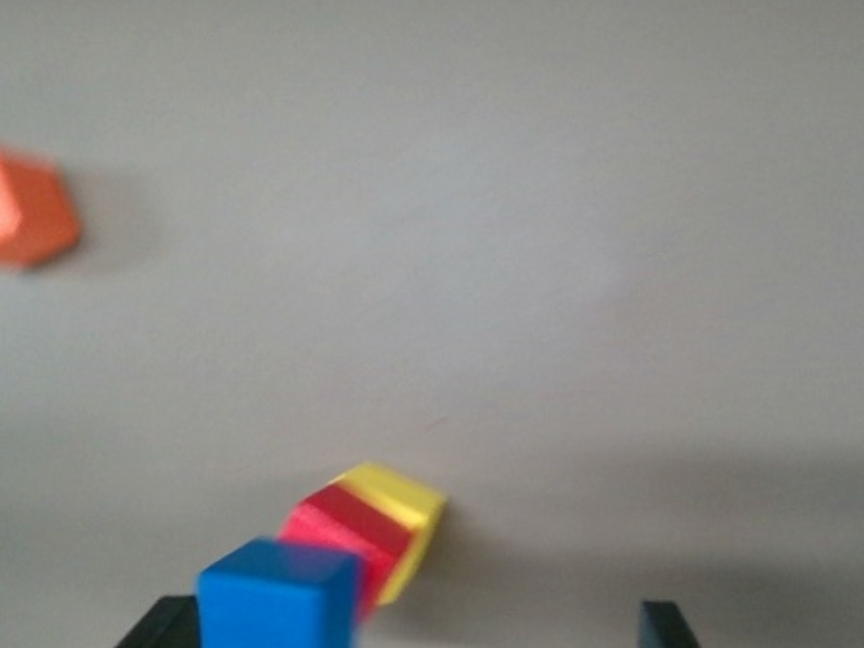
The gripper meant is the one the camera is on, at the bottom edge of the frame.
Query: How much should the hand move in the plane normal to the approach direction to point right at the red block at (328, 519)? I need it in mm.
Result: 51 millimeters left, 31 millimeters down.
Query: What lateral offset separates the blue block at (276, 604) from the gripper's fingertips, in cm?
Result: 5.8 centimeters left.
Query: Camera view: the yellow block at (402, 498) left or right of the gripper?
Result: Left.
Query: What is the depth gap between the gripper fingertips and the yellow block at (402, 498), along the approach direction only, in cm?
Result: 21.0 centimeters.
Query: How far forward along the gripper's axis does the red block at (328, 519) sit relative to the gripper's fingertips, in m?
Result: 0.152 meters.
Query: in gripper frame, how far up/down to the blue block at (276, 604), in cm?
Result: 3.9 centimeters down.
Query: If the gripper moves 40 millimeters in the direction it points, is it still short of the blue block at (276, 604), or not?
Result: Yes.
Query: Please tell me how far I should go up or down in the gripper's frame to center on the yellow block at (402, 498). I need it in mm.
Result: 41 millimeters down.
